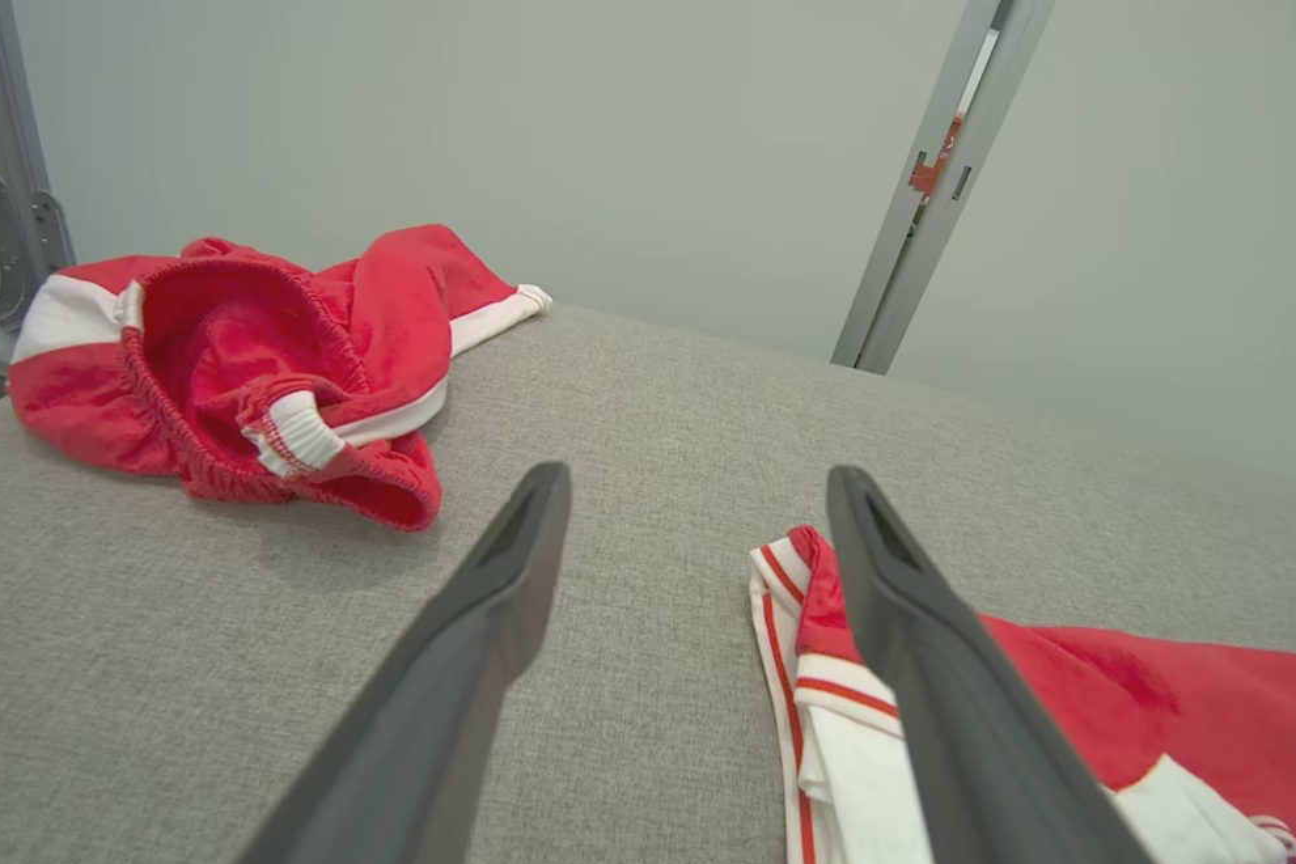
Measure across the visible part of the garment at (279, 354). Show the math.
Real size ≈ 16.3 cm
Edges: (26, 314), (445, 381)
Size in the image = √((445 − 26)² + (381 − 314)²) = 424 px
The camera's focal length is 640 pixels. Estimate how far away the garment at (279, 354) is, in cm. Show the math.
Depth = focal length × real size ÷ size in the image = 640 × 16.3 ÷ 424 = 24.6 cm
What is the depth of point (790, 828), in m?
0.186
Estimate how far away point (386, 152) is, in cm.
70.3
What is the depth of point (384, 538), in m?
0.239
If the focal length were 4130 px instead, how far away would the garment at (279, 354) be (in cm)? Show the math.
Depth = focal length × real size ÷ size in the image = 4130 × 16.3 ÷ 424 = 158.8 cm
